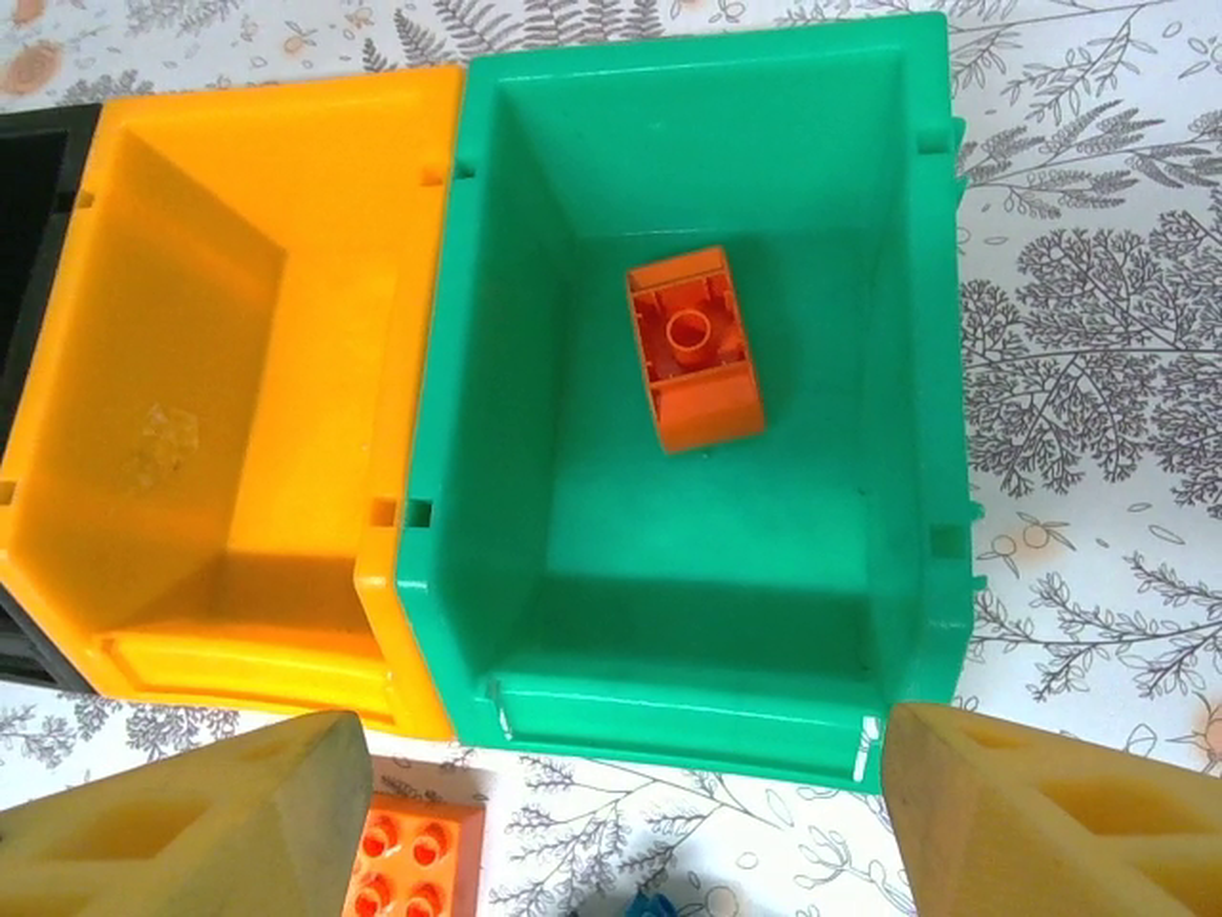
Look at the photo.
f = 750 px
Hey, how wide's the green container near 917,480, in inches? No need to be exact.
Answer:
5
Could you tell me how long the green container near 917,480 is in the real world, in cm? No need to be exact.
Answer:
18
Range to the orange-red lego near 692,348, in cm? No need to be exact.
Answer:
22
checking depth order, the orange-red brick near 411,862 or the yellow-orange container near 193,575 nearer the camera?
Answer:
orange-red brick
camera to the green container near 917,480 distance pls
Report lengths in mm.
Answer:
151
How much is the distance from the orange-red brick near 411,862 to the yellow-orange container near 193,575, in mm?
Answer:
121
